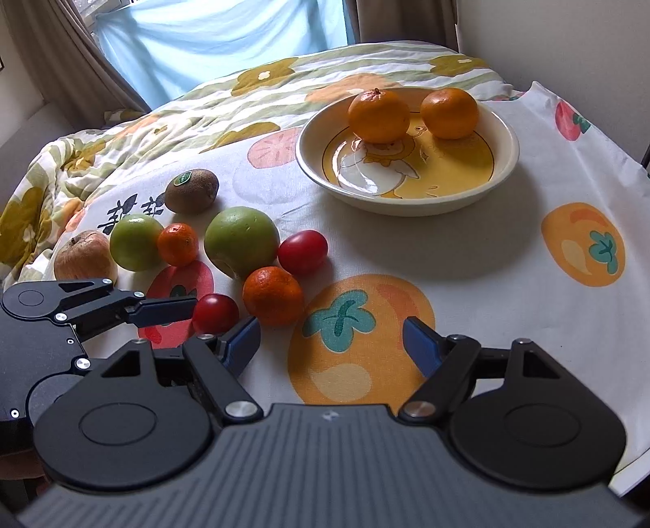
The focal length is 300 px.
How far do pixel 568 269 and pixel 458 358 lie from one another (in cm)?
16.2

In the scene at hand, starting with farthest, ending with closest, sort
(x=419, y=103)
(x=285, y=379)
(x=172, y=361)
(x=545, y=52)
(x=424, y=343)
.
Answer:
(x=545, y=52) → (x=419, y=103) → (x=285, y=379) → (x=424, y=343) → (x=172, y=361)

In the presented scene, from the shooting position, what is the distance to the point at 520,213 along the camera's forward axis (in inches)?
8.10

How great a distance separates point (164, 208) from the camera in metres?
0.309

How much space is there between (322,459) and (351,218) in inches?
8.02

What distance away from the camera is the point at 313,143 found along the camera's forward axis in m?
0.277

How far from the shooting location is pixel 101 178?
86.0cm

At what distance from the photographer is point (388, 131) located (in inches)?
10.23

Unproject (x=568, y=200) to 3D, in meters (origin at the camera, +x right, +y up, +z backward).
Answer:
(0.212, 0.044, -0.202)

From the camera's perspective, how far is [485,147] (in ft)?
0.818

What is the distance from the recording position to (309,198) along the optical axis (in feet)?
0.860

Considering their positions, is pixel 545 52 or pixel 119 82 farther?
pixel 119 82

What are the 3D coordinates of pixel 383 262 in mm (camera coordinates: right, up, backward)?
(38, -9, -206)

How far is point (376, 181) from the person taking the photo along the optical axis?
25.0 centimetres

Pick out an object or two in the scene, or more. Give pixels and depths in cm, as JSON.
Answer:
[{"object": "mandarin", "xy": [273, 295], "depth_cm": 17.4}, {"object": "cream bowl", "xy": [504, 171], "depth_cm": 19.0}, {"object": "flowered quilt", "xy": [122, 134], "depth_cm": 96.8}, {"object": "red tomato", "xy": [215, 314], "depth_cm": 18.1}, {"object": "fruit-print cloth", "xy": [569, 284], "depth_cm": 16.0}]

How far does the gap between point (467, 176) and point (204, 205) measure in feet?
0.790

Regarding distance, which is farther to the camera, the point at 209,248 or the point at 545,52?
the point at 545,52

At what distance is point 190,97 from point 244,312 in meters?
1.239
